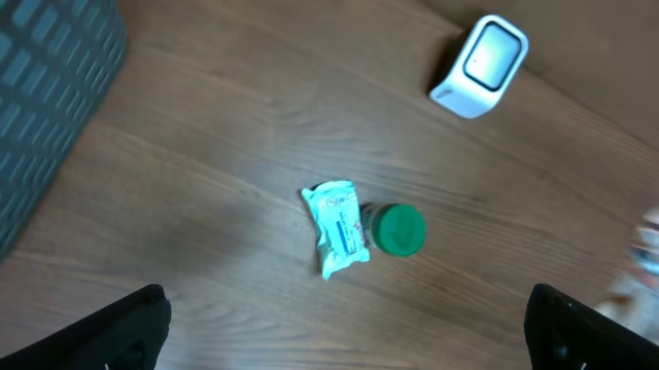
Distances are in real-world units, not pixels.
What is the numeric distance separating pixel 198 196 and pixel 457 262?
402 mm

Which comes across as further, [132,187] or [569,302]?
[132,187]

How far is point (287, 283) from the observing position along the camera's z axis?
1.498 feet

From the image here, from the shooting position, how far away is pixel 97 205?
400 millimetres

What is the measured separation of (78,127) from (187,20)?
0.195 metres

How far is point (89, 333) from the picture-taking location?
68 millimetres

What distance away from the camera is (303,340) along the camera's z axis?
458 millimetres

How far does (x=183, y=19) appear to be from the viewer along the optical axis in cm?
44.0

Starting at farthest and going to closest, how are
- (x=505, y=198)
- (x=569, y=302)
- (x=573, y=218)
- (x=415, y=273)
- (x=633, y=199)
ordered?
1. (x=633, y=199)
2. (x=573, y=218)
3. (x=505, y=198)
4. (x=415, y=273)
5. (x=569, y=302)

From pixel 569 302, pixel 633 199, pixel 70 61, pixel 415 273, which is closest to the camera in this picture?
pixel 569 302

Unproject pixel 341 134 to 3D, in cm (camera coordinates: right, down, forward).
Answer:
(1.6, -7.6, 49.1)

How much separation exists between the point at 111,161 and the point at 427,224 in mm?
444

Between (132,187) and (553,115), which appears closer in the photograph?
(132,187)

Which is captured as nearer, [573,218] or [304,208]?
[304,208]

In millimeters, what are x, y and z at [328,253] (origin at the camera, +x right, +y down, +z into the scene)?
(-2, 89, 440)

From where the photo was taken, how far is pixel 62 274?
1.266ft

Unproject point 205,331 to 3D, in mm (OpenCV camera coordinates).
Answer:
(-160, 186, 424)

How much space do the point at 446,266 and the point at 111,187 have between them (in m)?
0.482

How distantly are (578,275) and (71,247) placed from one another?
0.787 meters

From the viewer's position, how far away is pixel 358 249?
1.475ft

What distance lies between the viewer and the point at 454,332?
523 millimetres

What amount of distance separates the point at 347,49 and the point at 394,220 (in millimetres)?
268

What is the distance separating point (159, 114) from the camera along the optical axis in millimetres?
425
